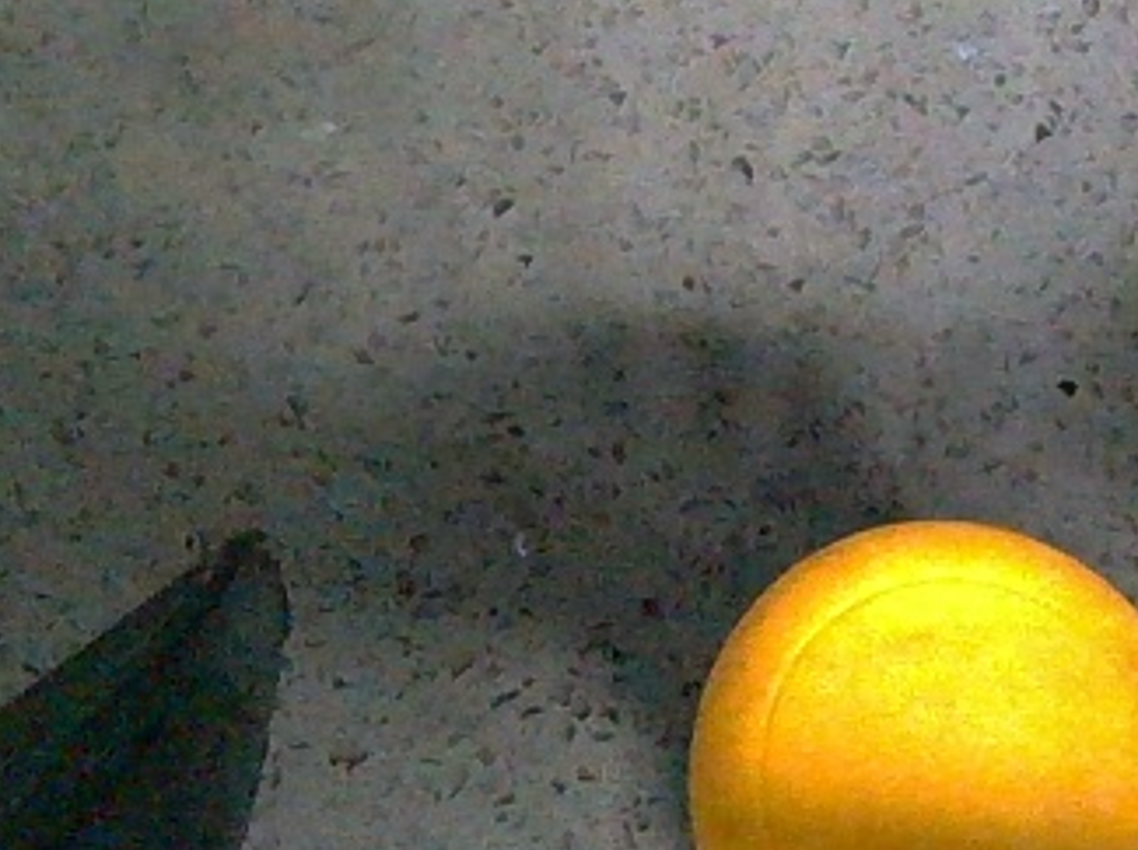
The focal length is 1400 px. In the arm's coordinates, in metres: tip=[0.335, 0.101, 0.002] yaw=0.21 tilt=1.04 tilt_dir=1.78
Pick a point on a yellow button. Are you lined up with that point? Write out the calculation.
Yellow button: pixel (947, 767)
Going straight down, the gripper lands at: (828, 601)
Gap right in the picture ≈ 0.008 m
Gap up in the picture ≈ -0.011 m
Picture right, in the arm's axes = (cos(yaw), sin(yaw)) = (cos(0.21), sin(0.21)) = (0.978, 0.208)
Picture up, in the arm's axes = (-sin(yaw), cos(yaw)) = (-0.208, 0.978)
Move = gap right · picture right + gap up · picture up = 0.008 · (0.978, 0.208) + (-0.011) · (-0.208, 0.978) = (0.010, -0.009) m
Goal = tip + move = (0.335, 0.101) + (0.010, -0.009) = (0.345, 0.092) m
Length of the move = √(0.010² + (-0.009)²) = 0.013 m
Lined up (within 0.02 m)? 0.013 < 0.02, so yes
